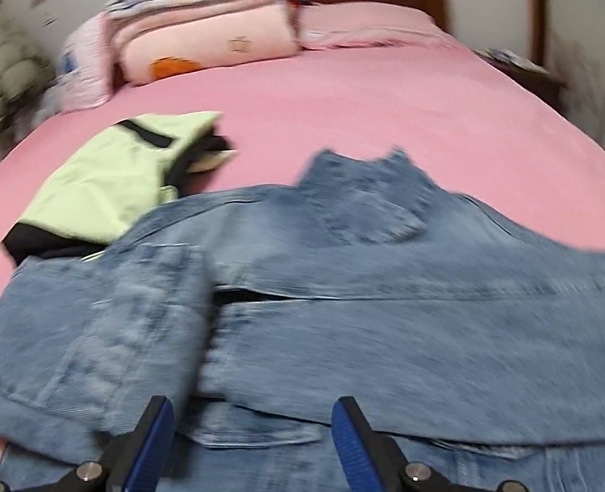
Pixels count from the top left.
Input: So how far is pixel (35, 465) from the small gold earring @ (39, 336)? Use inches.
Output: This image doesn't seem to have a small gold earring in it.
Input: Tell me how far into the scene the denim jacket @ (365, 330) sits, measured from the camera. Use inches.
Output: Roughly 9.6 in.
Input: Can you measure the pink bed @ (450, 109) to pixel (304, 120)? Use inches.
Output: Roughly 12.1 in.
